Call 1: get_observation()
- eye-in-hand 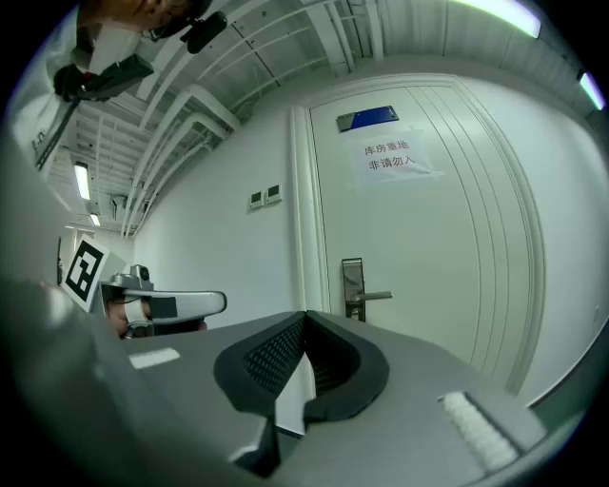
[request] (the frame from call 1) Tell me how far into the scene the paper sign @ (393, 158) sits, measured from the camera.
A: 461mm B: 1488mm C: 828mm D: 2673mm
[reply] A
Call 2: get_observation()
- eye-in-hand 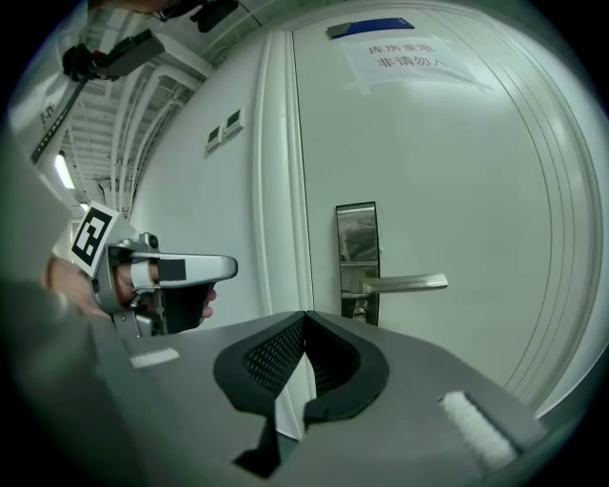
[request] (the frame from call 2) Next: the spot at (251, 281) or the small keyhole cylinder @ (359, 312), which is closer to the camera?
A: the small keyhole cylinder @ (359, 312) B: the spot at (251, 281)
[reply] A
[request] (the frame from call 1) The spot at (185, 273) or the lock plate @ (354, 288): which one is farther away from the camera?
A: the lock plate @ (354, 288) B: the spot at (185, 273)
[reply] B
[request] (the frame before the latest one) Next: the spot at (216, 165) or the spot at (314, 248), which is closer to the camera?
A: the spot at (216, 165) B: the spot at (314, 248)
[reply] B
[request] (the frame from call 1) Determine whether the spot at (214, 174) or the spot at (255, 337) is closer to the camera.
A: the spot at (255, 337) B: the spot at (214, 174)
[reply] A
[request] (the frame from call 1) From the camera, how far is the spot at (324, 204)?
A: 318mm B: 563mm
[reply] B
